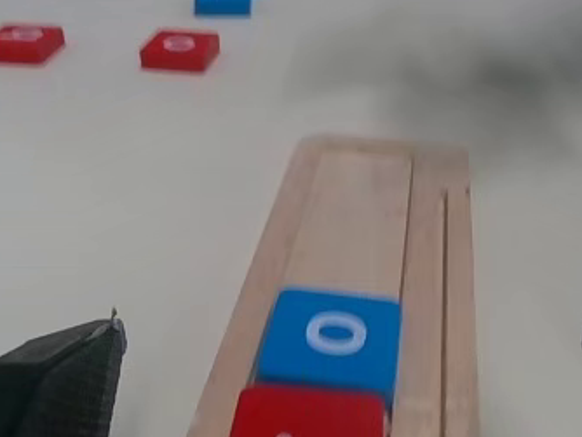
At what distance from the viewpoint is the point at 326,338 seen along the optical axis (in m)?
0.152

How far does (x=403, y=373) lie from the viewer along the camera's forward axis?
0.150 m

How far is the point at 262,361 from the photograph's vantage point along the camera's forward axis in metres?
0.146

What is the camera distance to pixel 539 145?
10.32 inches

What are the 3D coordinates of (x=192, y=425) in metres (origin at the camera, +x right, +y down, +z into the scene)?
(-0.020, 0.043, 0.138)

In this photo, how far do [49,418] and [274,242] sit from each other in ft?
0.393

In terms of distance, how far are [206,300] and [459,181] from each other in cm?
9.1

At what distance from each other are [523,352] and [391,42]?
0.714ft

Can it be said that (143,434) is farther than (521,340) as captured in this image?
No

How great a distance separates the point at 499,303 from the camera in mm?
185

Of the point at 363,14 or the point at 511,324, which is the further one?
the point at 363,14

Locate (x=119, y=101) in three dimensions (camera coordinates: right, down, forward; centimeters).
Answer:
(-7.1, -4.8, 29.0)

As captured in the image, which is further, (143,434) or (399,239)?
(399,239)

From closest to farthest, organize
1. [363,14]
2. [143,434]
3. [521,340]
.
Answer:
[143,434] → [521,340] → [363,14]

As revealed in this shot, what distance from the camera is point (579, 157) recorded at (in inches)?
10.04

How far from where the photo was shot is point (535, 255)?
0.668 ft

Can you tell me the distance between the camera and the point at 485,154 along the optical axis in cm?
25.5

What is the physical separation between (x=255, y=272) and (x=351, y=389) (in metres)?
0.050

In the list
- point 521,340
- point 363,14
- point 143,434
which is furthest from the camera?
point 363,14

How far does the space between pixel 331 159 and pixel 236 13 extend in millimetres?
176

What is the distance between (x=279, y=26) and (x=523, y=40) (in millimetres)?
125

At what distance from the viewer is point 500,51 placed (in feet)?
1.125

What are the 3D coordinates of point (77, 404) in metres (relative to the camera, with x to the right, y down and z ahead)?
(-0.026, 0.023, 0.083)
